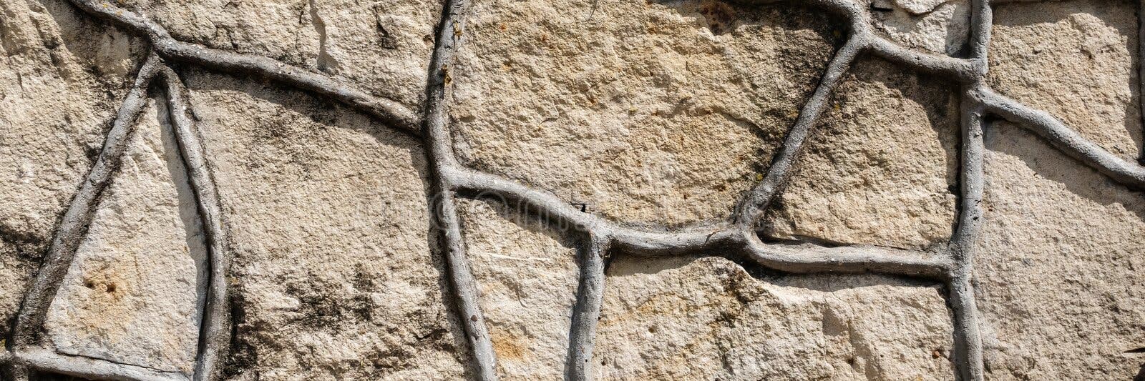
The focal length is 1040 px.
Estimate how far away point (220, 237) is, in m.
1.125
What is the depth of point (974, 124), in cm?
119.9
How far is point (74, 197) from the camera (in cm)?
111.8
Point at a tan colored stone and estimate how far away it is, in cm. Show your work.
Location: (139, 263)
Edges: (120, 362), (164, 108)
Size in the image = √((164 − 120)² + (362 − 108)²) = 258 px
True size ≈ 28.0 cm
Depth = focal length × true size / size in the image = 1040 × 28.0 / 258 = 112.9 cm
